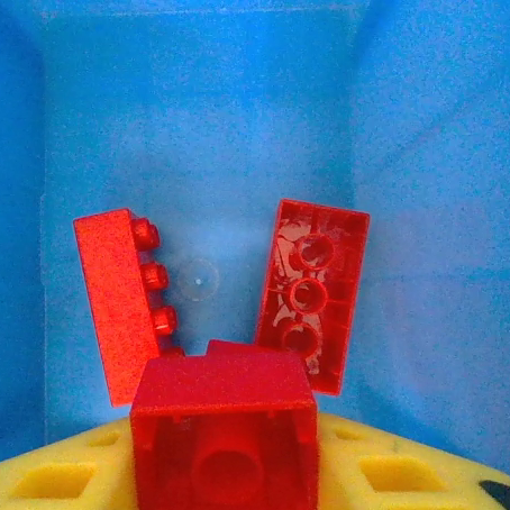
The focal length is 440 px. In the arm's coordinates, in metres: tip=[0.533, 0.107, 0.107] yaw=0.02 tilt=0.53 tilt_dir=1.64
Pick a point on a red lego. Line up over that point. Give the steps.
Red lego: at (225, 421)
Spot straight below the gripper: (227, 436)
Error right in the image ≈ 0.000 m
Error up in the image ≈ 0.007 m
Image right, in the arm's axes = (cos(yaw), sin(yaw)) = (cos(0.02), sin(0.02)) = (1.000, 0.020)
Image up, in the arm's axes = (-sin(yaw), cos(yaw)) = (-0.020, 1.000)
Move = error right × image right + error up × image up = 0.000 × (1.000, 0.020) + 0.007 × (-0.020, 1.000) = (0.000, 0.007) m
New position = tip + move = (0.533, 0.107) + (0.000, 0.007) = (0.533, 0.114) m
Length of the move = √(0.000² + 0.007²) = 0.007 m
Already lined up (within 0.02 m)? 0.007 < 0.02, so yes
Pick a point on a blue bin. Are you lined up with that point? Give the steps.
Blue bin: at (17, 117)
Spot straight below the gripper: (227, 436)
Error right in the image ≈ -0.075 m
Error up in the image ≈ 0.097 m
Image right, in the arm's axes = (cos(yaw), sin(yaw)) = (cos(0.02), sin(0.02)) = (1.000, 0.020)
Image up, in the arm's axes = (-sin(yaw), cos(yaw)) = (-0.020, 1.000)
Move = error right × image right + error up × image up = -0.075 × (1.000, 0.020) + 0.097 × (-0.020, 1.000) = (-0.077, 0.096) m
New position = tip + move = (0.533, 0.107) + (-0.077, 0.096) = (0.456, 0.203) m
Length of the move = √((-0.077)² + 0.096²) = 0.123 m
Lined up (within 0.02 m)? 0.123 ≥ 0.02, so no
